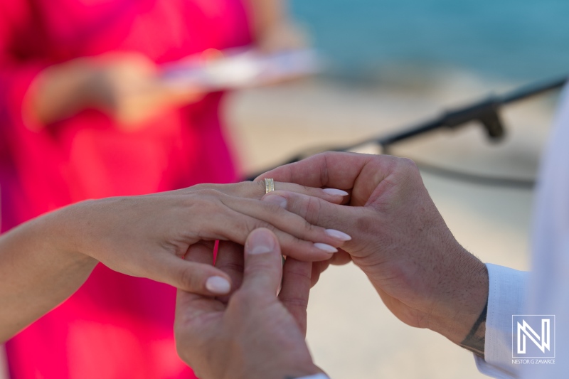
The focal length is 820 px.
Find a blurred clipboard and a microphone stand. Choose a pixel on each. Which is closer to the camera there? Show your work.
Blurred clipboard: at (240, 69), depth ~ 122.0 cm
Microphone stand: at (451, 119), depth ~ 109.1 cm
Comparison: 109.1 < 122.0
Closer to the camera: microphone stand
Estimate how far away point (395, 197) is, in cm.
83.5
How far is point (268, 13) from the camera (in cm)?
147.2
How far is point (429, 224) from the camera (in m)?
0.848
